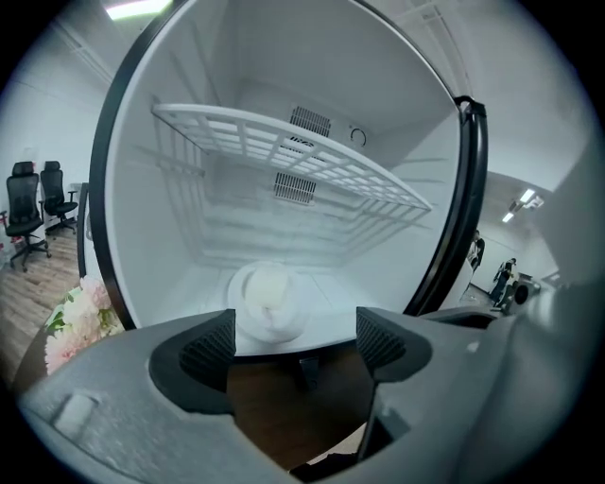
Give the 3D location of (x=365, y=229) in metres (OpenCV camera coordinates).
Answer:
(0.157, -0.028, 0.328)

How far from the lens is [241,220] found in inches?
11.00

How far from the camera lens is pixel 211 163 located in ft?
0.711

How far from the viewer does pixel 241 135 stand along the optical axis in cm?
11.5

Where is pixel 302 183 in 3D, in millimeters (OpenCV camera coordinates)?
(4, -123, 295)

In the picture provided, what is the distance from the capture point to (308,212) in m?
0.321

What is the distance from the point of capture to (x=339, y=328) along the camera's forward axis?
0.190m

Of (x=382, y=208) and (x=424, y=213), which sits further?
(x=382, y=208)

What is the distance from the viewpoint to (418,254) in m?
0.204

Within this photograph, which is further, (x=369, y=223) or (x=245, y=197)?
(x=369, y=223)

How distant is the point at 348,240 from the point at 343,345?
25.8 cm

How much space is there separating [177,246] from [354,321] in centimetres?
29.0

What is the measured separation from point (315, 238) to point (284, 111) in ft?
0.958

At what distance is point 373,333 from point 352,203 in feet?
1.085

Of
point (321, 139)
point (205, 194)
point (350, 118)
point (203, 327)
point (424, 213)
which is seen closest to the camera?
point (203, 327)

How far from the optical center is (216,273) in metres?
0.230

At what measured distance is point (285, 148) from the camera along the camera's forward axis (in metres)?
0.139
